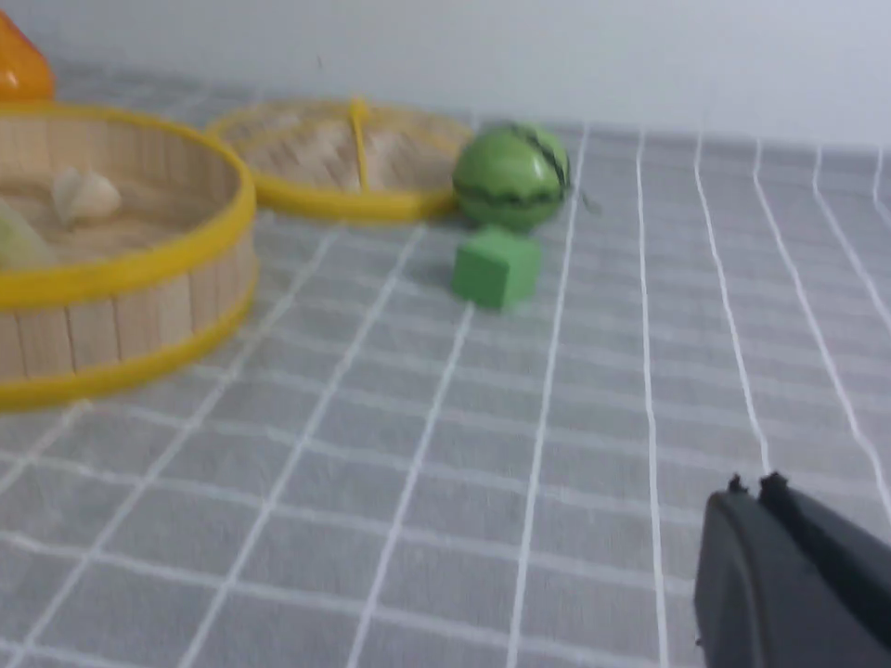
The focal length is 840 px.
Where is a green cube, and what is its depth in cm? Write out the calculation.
Pixel: (498, 258)
Edge pixels: (456, 261), (536, 276)
Size in pixels = √((536 − 456)² + (276 − 261)²) = 81 px
Actual size ≈ 4.8 cm
Distance = focal length × actual size / size in pixels = 840 × 4.8 / 81 = 49.8 cm
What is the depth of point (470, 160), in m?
0.543
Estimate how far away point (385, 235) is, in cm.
54.9
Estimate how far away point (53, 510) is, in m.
0.313
